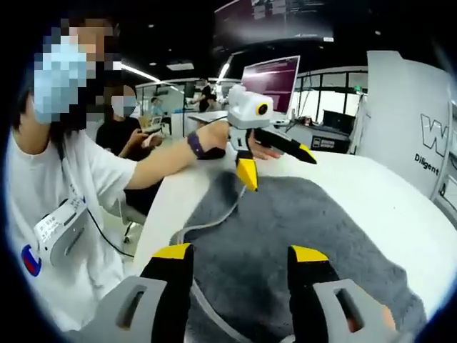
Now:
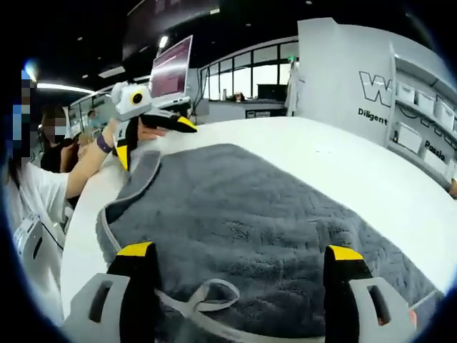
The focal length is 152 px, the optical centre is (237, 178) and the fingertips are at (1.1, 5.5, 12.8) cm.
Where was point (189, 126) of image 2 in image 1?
[311, 157]
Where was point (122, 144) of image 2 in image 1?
[244, 156]
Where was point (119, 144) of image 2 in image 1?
[239, 155]
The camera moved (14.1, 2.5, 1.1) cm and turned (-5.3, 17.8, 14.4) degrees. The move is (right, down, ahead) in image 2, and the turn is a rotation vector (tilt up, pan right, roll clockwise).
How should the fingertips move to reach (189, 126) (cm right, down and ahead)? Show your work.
Match in image 1: (311, 157)
Lens distortion: too large to triangulate
Estimated depth: about 29.7 cm
Right of the camera: about -10.1 cm
Down from the camera: about -11.0 cm
Offset = (right, down, depth) - fingertips = (-10.1, -11.0, 29.7) - (1.1, 5.5, 12.8) = (-11.2, -16.5, 16.9) cm
Is that point where the fingertips would close? no
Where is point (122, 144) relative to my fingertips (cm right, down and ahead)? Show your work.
Match in image 1: (244, 156)
Lens distortion: too large to triangulate
Estimated depth: about 20.7 cm
Right of the camera: about -20.4 cm
Down from the camera: about -6.1 cm
Offset = (right, down, depth) - fingertips = (-20.4, -6.1, 20.7) - (1.1, 5.5, 12.8) = (-21.5, -11.6, 7.9) cm
Is that point where the fingertips would close? no
